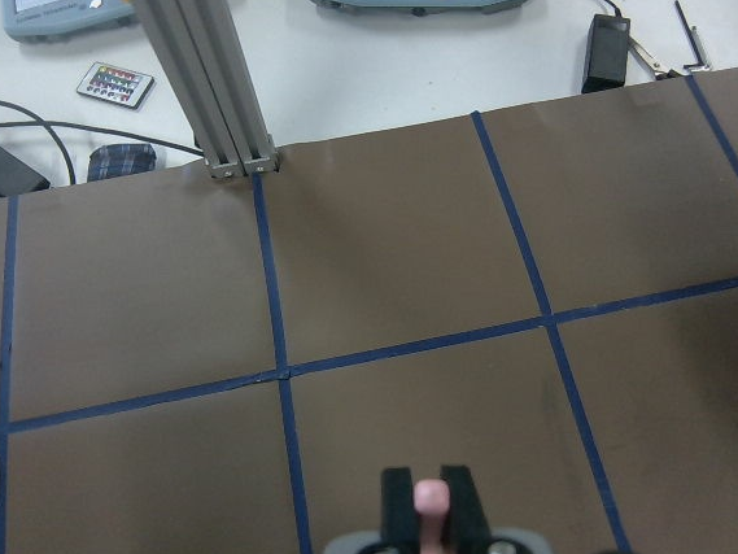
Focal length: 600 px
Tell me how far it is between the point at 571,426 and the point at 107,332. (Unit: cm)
41.9
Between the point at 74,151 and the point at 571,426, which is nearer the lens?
point at 571,426
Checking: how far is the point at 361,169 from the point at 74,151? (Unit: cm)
35.8
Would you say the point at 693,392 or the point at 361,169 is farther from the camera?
point at 361,169
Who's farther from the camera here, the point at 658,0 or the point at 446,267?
point at 658,0
